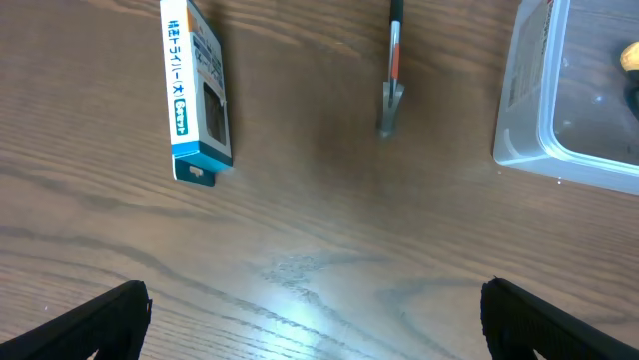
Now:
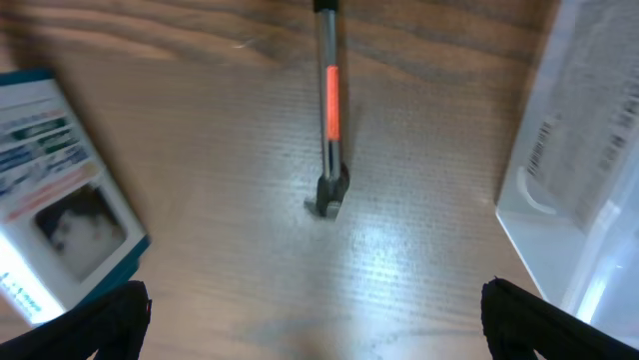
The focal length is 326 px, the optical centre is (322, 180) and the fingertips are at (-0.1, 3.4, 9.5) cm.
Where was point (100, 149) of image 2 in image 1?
[227, 90]
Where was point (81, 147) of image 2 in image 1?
[221, 81]
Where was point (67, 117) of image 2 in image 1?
[218, 60]
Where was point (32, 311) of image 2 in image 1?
[181, 134]
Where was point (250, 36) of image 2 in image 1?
[347, 39]
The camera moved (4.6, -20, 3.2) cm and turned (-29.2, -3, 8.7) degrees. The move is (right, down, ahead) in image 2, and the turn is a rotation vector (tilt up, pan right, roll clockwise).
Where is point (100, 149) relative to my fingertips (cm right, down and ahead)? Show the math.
Same point in image 1: (227, 90)
Lens distortion: small
Without the rotation = (227, 90) rotated by (29.2, 3, -8.7) degrees = (186, -114)
Disparity in y = -114 - 149 = -263 px
Pixels from centre = -114 - 180 = -294 px
Depth = (focal length * move down - pixels from centre * move ahead) / disparity = (326 * (-20) - (-294) * 3.2) / (-263) = (-6520 - (-940.8)) / (-263) = -5579.2 / (-263) = 21.2 cm
Right of the camera: about -14.6 cm
Down from the camera: about -2.0 cm
From the fingertips = (right, down, depth) - fingertips = (-14.6, -2.0, 21.2) - (-0.1, 3.4, 9.5) = (-14.5, -5.4, 11.7) cm
Between the fingers? no
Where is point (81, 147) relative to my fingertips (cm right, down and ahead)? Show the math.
Same point in image 1: (221, 81)
Lens distortion: small
Without the rotation = (221, 81) rotated by (29.2, 3, -8.7) degrees = (174, -128)
Disparity in y = -128 - 147 = -275 px
Pixels from centre = -128 - 180 = -308 px
Depth = (focal length * move down - pixels from centre * move ahead) / disparity = (326 * (-20) - (-308) * 3.2) / (-275) = (-6520 - (-985.6)) / (-275) = -5534.4 / (-275) = 20.1 cm
Right of the camera: about -15.1 cm
Down from the camera: about -2.1 cm
From the fingertips = (right, down, depth) - fingertips = (-15.1, -2.1, 20.1) - (-0.1, 3.4, 9.5) = (-15.0, -5.5, 10.6) cm
Between the fingers? no
